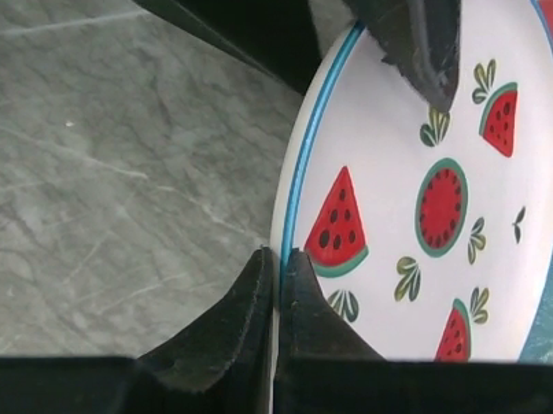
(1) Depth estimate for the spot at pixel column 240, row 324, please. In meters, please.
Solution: Around 0.093 m.
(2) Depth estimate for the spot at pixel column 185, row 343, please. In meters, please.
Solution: Around 0.084 m.
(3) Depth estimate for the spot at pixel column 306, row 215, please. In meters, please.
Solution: Around 0.159 m.
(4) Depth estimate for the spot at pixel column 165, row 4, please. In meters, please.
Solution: Around 0.172 m.
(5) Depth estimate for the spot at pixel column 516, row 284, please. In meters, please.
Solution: Around 0.253 m.
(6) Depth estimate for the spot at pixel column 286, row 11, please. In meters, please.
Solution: Around 0.195 m.
